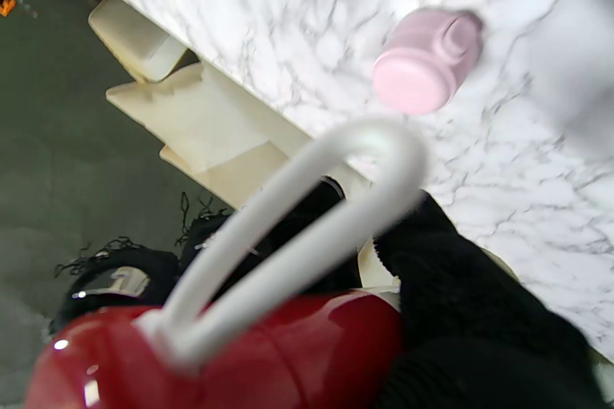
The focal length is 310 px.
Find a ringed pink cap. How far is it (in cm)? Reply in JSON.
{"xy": [426, 61], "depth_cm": 20.5}
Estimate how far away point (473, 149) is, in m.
0.313
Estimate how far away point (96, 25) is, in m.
0.487
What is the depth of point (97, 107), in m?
0.505
